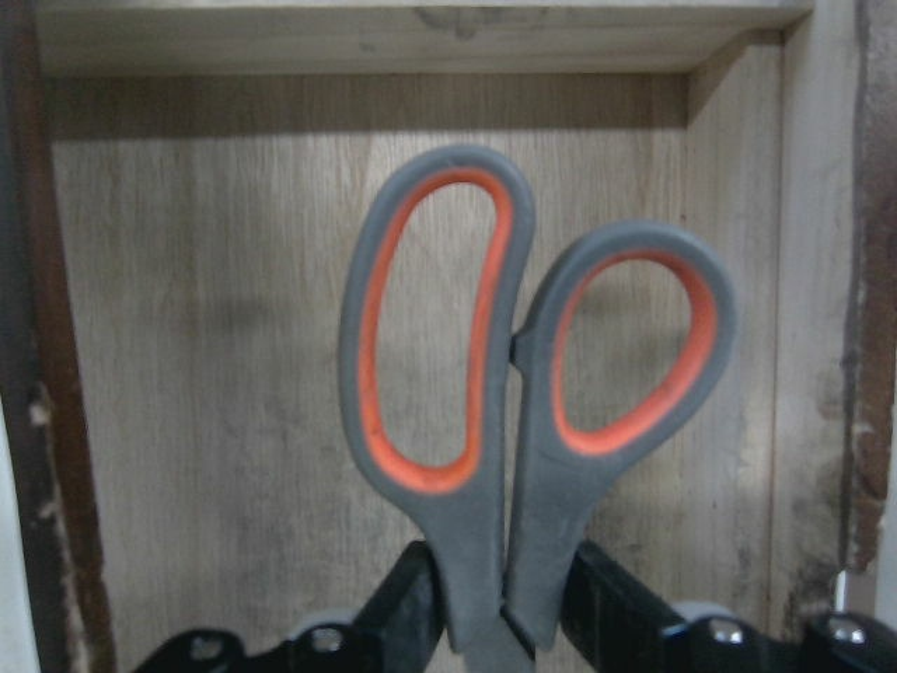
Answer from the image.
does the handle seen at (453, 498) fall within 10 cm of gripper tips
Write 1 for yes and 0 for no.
1
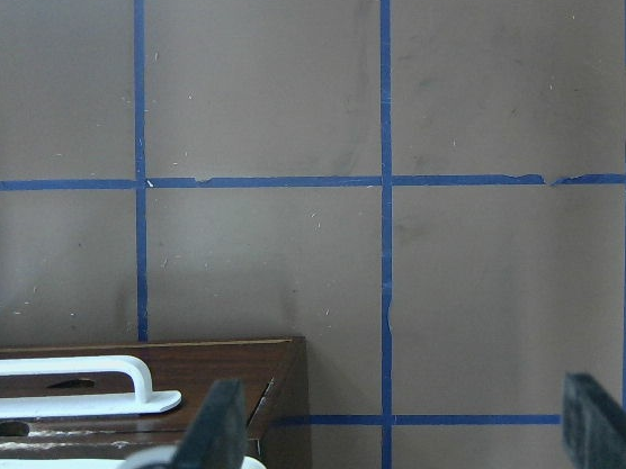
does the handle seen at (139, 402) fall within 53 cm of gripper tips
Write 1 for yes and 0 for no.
1
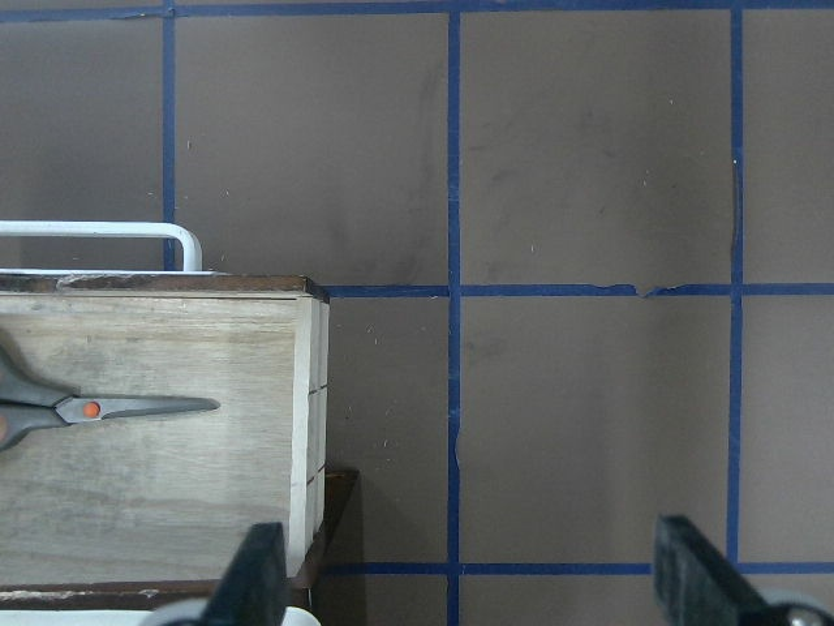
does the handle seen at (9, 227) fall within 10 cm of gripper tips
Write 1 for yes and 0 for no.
0
